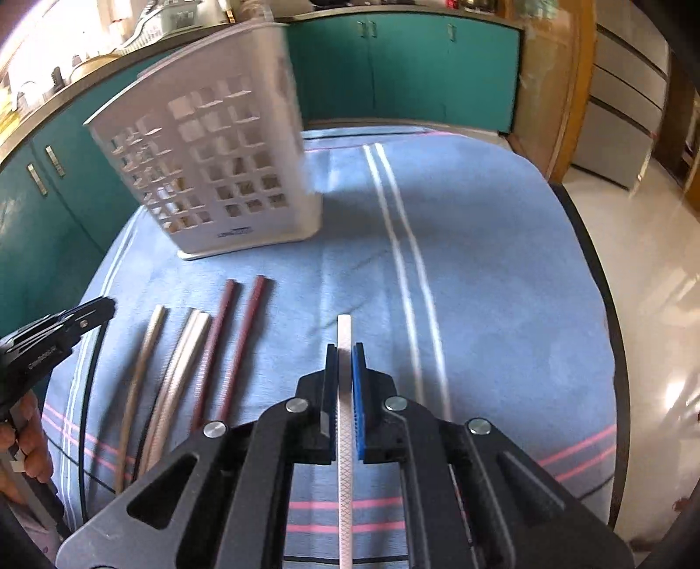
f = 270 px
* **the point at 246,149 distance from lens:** 14 cm
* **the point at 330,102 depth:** 142 cm
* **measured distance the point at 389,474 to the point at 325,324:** 10 cm
